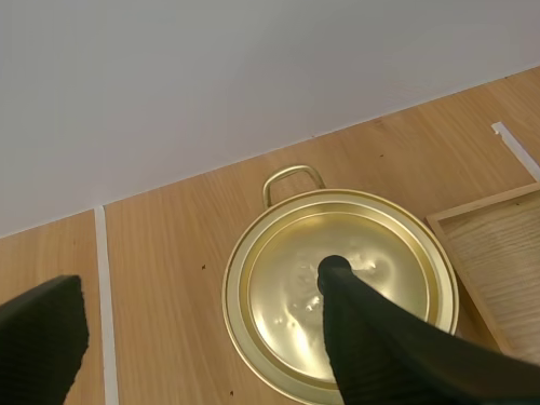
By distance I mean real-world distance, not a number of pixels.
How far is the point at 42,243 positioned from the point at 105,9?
0.29 m

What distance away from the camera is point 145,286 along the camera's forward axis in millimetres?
418

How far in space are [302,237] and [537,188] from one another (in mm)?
224

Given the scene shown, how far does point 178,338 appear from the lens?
0.38m

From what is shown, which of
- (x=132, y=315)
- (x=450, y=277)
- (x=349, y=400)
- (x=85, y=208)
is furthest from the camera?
(x=85, y=208)

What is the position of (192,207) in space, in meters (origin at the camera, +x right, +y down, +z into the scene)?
(-0.085, 0.006, 0.462)

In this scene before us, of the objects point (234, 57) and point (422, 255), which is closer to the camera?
point (422, 255)

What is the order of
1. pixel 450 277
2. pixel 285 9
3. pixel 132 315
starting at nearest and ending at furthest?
pixel 450 277 → pixel 285 9 → pixel 132 315

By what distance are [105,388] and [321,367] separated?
207mm

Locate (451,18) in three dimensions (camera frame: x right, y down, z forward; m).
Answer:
(0.174, -0.176, 0.404)

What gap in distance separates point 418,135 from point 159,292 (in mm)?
323

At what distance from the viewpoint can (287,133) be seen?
0.47m

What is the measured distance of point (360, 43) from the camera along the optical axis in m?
0.40

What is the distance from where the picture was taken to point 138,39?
1.067ft

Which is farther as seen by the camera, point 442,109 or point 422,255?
point 442,109

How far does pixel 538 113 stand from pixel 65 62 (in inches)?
18.60

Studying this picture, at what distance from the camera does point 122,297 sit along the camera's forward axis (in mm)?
415

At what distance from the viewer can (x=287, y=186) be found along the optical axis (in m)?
0.46

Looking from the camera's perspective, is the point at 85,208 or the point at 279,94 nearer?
the point at 279,94

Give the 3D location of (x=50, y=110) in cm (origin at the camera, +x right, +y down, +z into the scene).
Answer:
(-19.1, -8.0, 35.5)

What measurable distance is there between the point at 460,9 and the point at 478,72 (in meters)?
0.11

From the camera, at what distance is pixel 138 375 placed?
0.37 m

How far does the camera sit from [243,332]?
0.30 m
